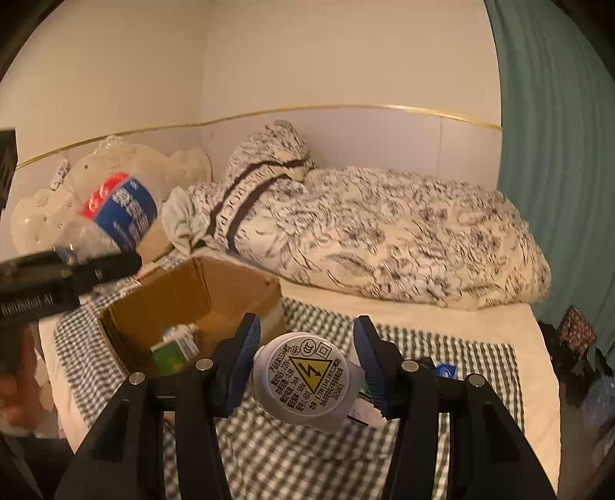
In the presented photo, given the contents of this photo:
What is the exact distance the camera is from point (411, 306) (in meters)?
0.55

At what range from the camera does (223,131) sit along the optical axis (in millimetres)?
1551

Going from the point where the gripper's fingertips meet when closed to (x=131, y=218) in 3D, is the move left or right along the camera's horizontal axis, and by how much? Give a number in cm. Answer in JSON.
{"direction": "left", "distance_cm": 12.8}

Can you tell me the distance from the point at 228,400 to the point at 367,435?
12.71 inches

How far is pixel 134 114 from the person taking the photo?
1082 millimetres

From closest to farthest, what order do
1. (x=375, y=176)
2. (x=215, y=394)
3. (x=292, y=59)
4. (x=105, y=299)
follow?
(x=215, y=394) → (x=105, y=299) → (x=375, y=176) → (x=292, y=59)

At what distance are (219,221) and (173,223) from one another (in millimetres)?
262

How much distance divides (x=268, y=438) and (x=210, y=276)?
1.138ft

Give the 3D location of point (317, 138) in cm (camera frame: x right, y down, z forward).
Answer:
(5.9, -69.4, 125.0)

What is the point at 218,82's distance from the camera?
4.572 feet

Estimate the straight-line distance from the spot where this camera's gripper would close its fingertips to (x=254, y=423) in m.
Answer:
0.28

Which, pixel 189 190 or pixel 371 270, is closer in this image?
pixel 371 270

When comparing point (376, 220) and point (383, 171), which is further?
point (383, 171)

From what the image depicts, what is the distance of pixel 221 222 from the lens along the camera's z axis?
2.253 feet

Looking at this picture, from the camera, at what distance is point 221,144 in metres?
1.61

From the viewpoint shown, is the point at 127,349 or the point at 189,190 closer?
the point at 127,349

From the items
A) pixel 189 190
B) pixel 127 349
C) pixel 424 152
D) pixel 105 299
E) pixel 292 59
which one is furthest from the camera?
pixel 292 59

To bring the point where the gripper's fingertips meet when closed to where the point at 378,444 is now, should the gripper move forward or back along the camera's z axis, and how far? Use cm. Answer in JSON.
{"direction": "forward", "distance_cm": 12.6}

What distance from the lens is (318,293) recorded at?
0.61 meters

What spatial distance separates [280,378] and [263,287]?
0.33 m

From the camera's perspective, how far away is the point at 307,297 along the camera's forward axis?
0.60 metres

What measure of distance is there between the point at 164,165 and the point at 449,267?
1.74m

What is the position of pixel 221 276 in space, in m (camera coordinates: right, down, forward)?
(-0.176, 0.036, 0.465)

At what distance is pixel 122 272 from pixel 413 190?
0.79 meters

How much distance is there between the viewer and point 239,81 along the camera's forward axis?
51.69 inches

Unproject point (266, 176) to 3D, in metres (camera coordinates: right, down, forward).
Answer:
(-0.131, -0.268, 0.738)

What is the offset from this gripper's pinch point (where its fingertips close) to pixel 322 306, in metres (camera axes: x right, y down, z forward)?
(0.036, 0.079, 0.438)
